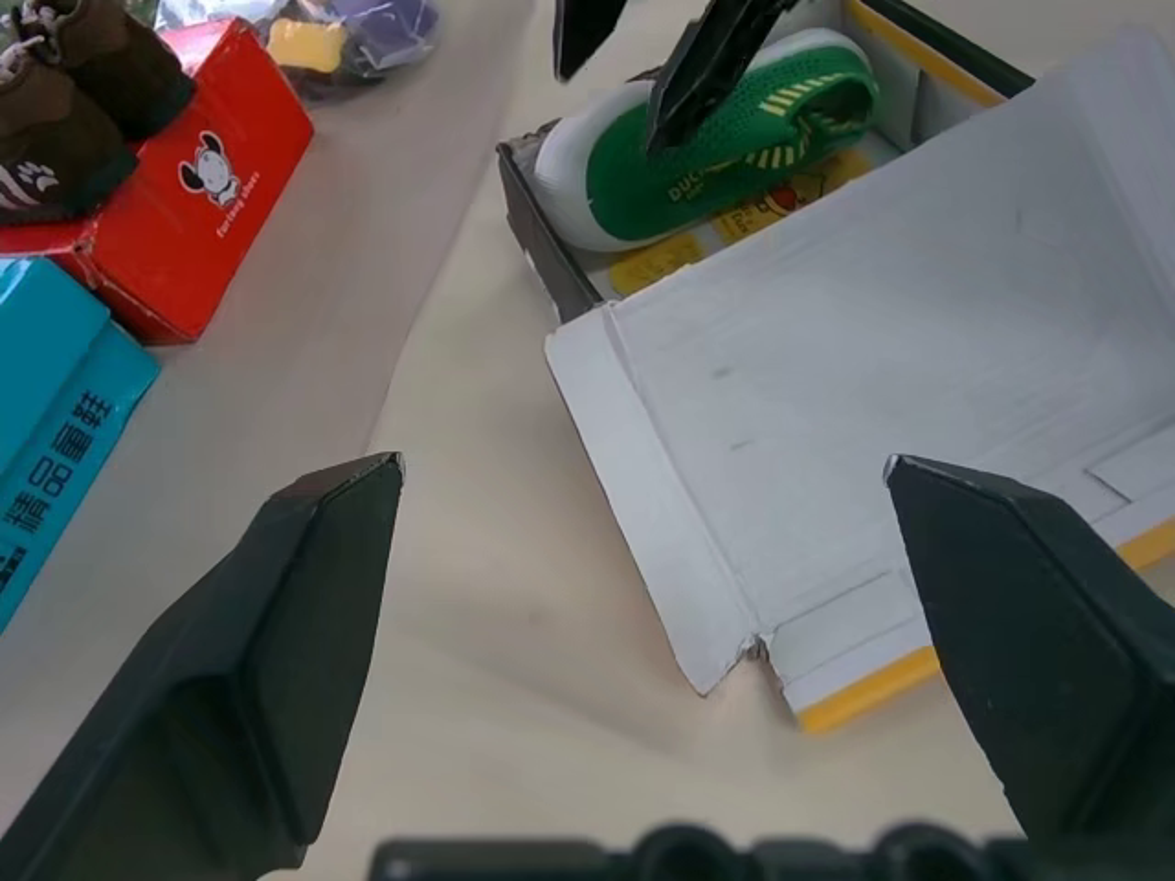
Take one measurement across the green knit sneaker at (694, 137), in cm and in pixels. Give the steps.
Real span ≈ 13.6 cm
Endpoints: (544, 205), (866, 60)
Apparent span = √((866 − 544)² + (205 − 60)²) = 353 px
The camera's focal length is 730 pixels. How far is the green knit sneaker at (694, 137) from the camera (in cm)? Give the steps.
Depth = focal length × real span / apparent span = 730 × 13.6 / 353 = 28.1 cm
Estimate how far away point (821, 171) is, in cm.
29.4
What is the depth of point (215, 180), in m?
0.392
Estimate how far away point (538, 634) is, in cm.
22.9
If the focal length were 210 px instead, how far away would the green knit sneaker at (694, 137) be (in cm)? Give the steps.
Depth = focal length × real span / apparent span = 210 × 13.6 / 353 = 8.1 cm
